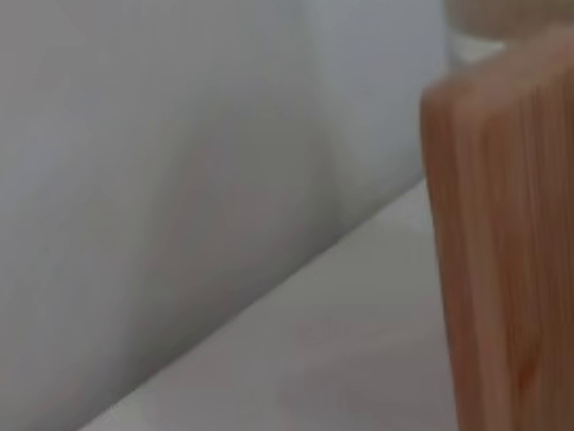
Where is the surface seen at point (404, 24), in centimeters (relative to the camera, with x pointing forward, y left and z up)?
(45.5, -4.2, 6.8)

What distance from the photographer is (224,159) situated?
401 mm

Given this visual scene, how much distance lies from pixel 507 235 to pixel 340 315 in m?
0.21

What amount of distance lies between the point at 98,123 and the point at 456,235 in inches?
7.56

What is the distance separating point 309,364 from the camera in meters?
0.38

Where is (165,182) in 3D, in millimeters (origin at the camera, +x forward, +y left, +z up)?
(385, 36, 10)

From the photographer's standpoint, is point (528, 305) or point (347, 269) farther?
point (347, 269)

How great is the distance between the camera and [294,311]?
1.324 feet

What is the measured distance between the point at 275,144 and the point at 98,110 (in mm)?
76

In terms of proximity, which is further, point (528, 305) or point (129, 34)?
point (129, 34)

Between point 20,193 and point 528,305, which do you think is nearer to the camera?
point 528,305

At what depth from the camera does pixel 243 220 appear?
41.4cm

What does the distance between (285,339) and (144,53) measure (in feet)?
0.31

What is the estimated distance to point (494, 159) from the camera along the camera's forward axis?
179 millimetres

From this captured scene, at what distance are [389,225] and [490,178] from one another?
0.26m

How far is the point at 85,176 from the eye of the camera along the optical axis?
361 millimetres

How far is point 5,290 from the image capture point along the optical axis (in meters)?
0.35

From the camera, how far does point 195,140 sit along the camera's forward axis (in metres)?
0.39

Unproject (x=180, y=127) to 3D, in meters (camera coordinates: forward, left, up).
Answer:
(0.384, 0.032, 0.026)

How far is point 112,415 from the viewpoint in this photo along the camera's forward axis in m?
0.37

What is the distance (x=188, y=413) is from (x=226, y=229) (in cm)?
6.8
